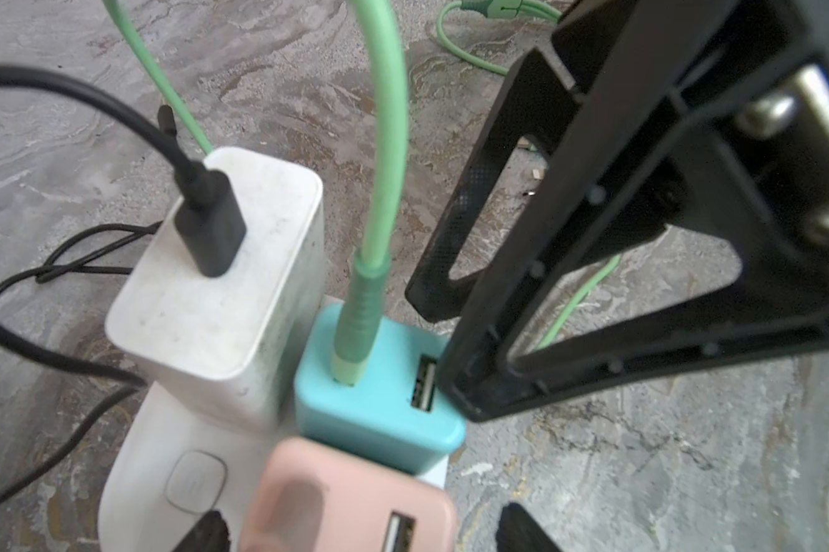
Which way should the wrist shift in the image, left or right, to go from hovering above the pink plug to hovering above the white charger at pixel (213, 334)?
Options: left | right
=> left
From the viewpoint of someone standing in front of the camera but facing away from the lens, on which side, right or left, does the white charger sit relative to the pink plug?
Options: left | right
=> left
